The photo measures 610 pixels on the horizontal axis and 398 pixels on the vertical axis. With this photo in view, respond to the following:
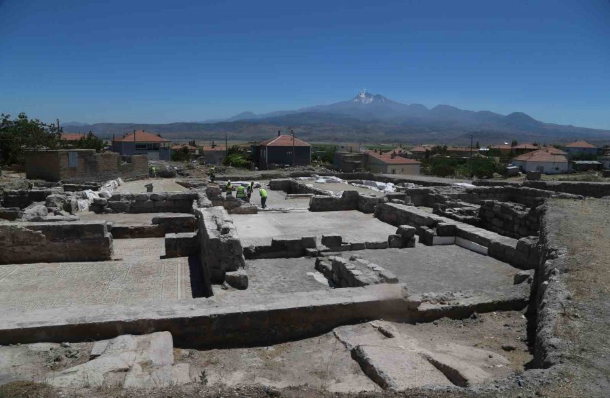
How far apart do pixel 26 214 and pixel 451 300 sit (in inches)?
498

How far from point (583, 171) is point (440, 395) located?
6218cm

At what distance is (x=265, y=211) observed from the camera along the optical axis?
18250 millimetres

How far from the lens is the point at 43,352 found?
5.00 meters

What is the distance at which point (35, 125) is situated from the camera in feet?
127

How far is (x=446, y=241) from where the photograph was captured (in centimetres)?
1216

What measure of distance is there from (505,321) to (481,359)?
1.77 meters

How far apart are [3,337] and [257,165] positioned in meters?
52.8

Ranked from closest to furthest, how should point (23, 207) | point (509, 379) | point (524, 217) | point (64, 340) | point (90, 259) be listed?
point (509, 379) → point (64, 340) → point (90, 259) → point (524, 217) → point (23, 207)

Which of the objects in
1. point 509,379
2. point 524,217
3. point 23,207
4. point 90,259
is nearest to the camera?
point 509,379

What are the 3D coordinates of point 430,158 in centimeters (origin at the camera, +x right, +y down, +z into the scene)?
(2125, -679, 7550)

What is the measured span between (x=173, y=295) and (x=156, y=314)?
3607 mm

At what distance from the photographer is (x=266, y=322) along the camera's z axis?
5.96 metres

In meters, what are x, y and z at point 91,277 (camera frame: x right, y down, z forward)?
(-4.82, 1.78, 10.05)

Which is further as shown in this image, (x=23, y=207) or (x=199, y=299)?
(x=23, y=207)

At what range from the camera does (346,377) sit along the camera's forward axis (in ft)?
15.7

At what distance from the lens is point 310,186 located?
84.5 feet

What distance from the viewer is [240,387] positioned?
394 centimetres

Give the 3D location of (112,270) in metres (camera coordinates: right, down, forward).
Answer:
(-4.60, 1.70, 10.59)

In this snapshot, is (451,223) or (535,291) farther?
(451,223)

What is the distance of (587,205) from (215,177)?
23.6m

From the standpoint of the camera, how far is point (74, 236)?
446 inches
